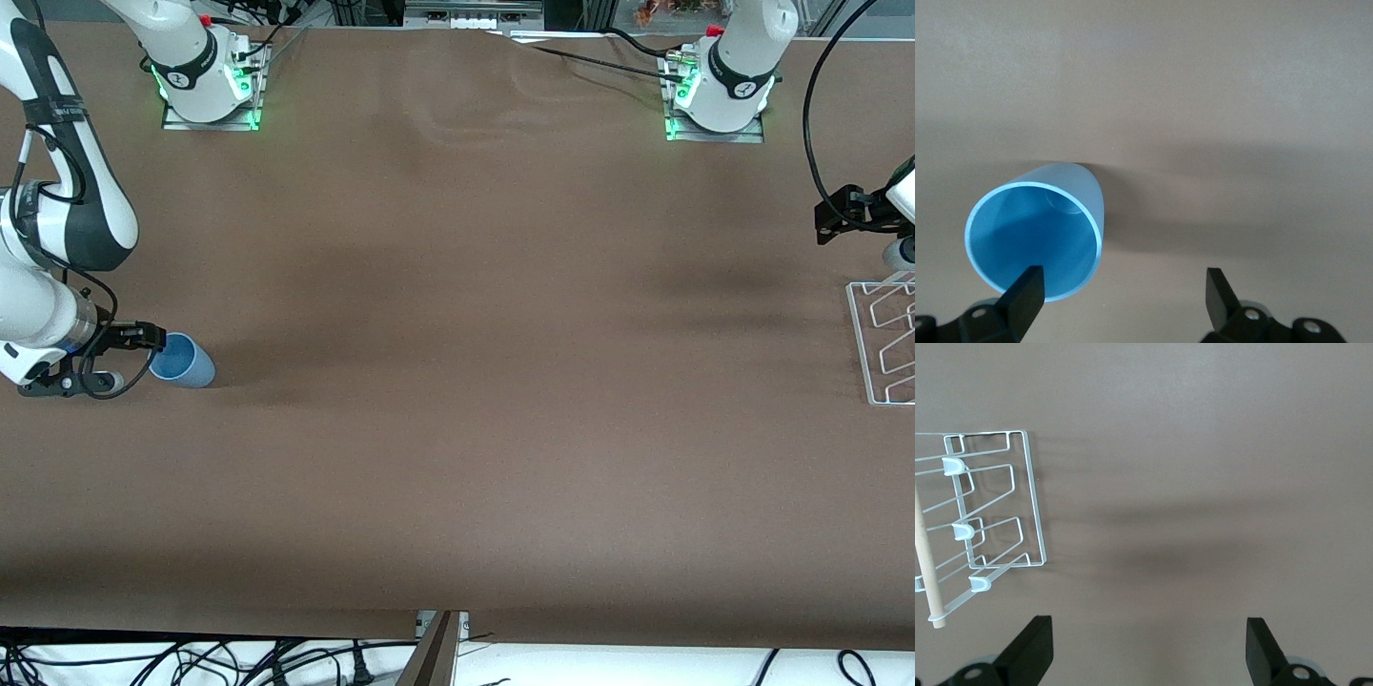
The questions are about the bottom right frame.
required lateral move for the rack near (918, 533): Left.
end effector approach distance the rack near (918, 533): 219 mm.
